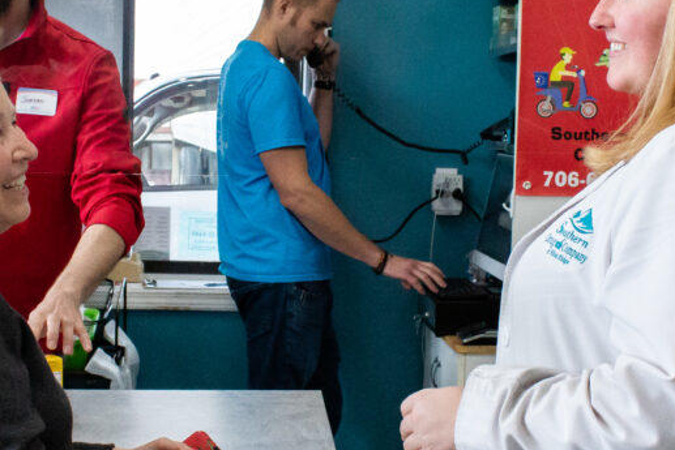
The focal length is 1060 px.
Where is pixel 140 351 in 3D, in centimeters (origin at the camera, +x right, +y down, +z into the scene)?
(-75, 48, 400)

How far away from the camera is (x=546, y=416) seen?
1.09m

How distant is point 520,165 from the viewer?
2.77 m

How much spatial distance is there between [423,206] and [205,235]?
33.9 inches

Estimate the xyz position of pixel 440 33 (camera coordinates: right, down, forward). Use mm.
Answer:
(392, -730, 4003)

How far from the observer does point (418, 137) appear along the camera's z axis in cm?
403

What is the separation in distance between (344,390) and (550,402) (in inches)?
119

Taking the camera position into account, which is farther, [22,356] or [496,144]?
[496,144]

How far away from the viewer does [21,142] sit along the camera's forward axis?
4.37 feet

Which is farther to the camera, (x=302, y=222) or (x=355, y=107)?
(x=355, y=107)

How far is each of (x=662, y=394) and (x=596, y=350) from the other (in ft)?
0.46

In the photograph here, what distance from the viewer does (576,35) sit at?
2748mm

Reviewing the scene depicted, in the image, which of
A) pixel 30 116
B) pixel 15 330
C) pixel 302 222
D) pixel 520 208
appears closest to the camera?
pixel 15 330

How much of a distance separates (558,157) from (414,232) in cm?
134

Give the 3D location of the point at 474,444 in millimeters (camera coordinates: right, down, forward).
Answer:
(150, 240, 1153)

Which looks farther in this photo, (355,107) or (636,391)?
(355,107)

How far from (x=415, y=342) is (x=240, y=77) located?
1419 mm

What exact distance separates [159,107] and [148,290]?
0.71 metres

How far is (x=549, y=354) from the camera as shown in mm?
1188

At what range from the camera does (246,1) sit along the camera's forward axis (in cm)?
370

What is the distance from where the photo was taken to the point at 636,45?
1196 millimetres

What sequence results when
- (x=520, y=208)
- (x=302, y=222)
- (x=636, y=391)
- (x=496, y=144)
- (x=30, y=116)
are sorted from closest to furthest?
(x=636, y=391)
(x=30, y=116)
(x=520, y=208)
(x=302, y=222)
(x=496, y=144)

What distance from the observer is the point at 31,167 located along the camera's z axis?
2134 mm
